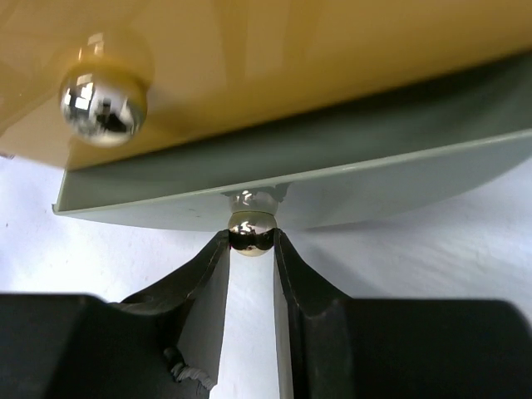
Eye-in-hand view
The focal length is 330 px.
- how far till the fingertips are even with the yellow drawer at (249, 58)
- Around 8 mm forward.
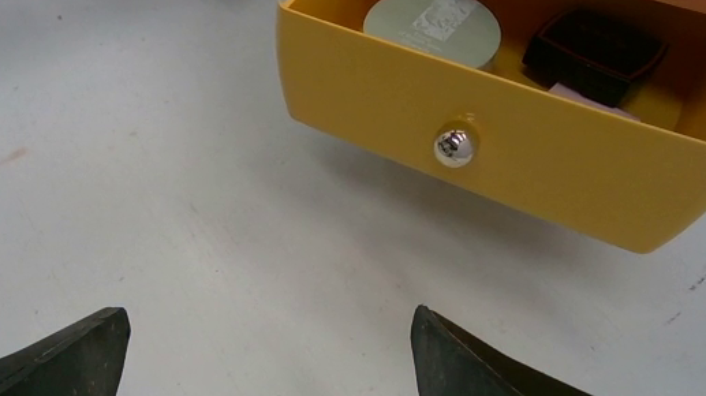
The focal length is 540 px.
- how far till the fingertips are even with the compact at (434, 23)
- Around 210 mm forward.
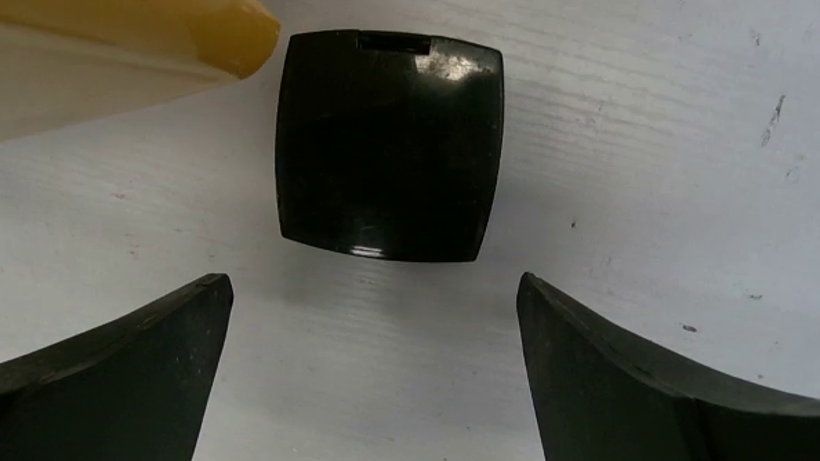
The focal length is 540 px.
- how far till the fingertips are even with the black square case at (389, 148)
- Around 36 mm forward.
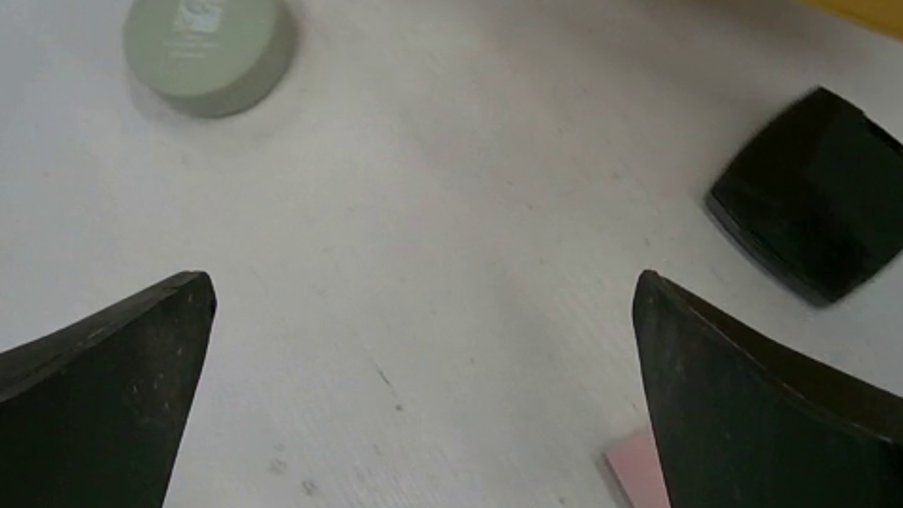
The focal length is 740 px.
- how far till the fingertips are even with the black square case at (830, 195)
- Around 96 mm forward.
